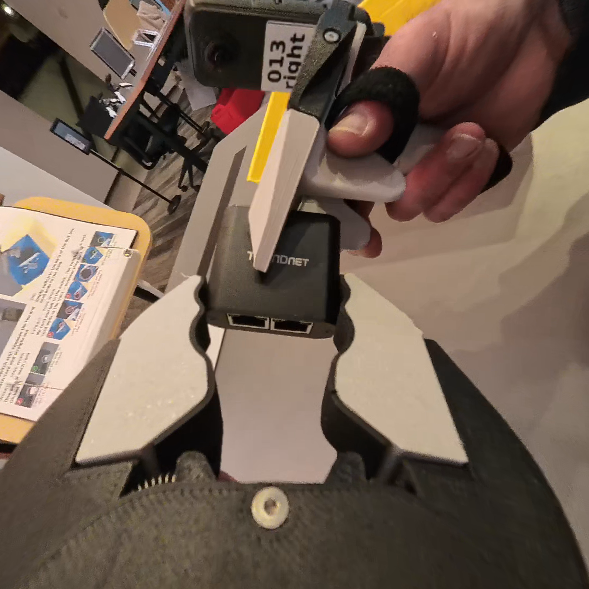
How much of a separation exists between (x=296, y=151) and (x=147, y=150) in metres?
3.133

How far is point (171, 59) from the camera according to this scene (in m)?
2.127

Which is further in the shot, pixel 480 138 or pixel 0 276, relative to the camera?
pixel 0 276

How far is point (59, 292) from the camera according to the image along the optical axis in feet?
1.311

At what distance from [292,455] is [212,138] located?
11.576ft

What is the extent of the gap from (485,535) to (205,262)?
644 millimetres

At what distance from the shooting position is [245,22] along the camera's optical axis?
171 mm

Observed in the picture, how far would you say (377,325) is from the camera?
0.317 feet

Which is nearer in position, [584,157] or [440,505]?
[440,505]

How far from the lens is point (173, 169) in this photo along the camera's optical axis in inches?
153.79

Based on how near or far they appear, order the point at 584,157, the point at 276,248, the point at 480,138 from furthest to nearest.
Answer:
the point at 584,157
the point at 480,138
the point at 276,248

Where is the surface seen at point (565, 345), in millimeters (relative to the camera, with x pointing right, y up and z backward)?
(185, -36, -221)

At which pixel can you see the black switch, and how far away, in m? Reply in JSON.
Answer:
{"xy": [302, 283], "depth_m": 0.116}

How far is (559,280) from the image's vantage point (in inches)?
9.37

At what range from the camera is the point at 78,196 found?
13.447 ft

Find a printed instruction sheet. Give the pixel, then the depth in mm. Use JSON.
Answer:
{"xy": [14, 291], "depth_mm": 393}

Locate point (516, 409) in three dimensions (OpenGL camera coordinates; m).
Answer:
(0.156, -0.082, -0.224)

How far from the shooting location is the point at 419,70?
0.140 m

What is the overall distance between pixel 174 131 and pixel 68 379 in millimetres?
2784
